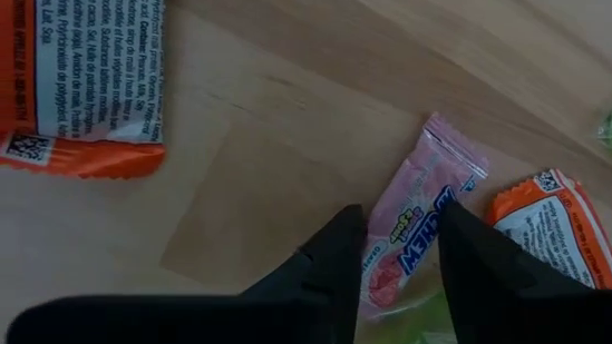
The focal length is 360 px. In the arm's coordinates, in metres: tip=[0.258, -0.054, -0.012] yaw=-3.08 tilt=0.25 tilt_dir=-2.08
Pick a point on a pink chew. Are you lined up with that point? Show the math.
Pink chew: pixel (416, 218)
Spot straight below the gripper: (391, 213)
Gap right in the picture ≈ 0.008 m
Gap up in the picture ≈ -0.002 m
Picture right, in the arm's axes = (cos(yaw), sin(yaw)) = (cos(-3.08), sin(-3.08)) = (-0.998, -0.062)
Picture up, in the arm's axes = (-sin(yaw), cos(yaw)) = (0.062, -0.998)
Move = gap right × picture right + gap up × picture up = 0.008 × (-0.998, -0.062) + (-0.002) × (0.062, -0.998) = (-0.008, 0.002) m
Target = tip + move = (0.258, -0.054) + (-0.008, 0.002) = (0.250, -0.052) m
Distance to move = √((-0.008)² + 0.002²) = 0.008 m
Lined up (within 0.02 m)? 0.008 < 0.02, so yes
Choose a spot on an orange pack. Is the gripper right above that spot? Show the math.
Orange pack: pixel (555, 234)
Spot straight below the gripper: (391, 213)
Gap right in the picture ≈ 0.050 m
Gap up in the picture ≈ -0.006 m
Picture right, in the arm's axes = (cos(yaw), sin(yaw)) = (cos(-3.08), sin(-3.08)) = (-0.998, -0.062)
Picture up, in the arm's axes = (-sin(yaw), cos(yaw)) = (0.062, -0.998)
Move = gap right × picture right + gap up × picture up = 0.050 × (-0.998, -0.062) + (-0.006) × (0.062, -0.998) = (-0.050, 0.003) m
Target = tip + move = (0.258, -0.054) + (-0.050, 0.003) = (0.208, -0.051) m
Distance to move = √((-0.050)² + 0.003²) = 0.050 m
Lined up (within 0.02 m)? 0.050 ≥ 0.02, so no
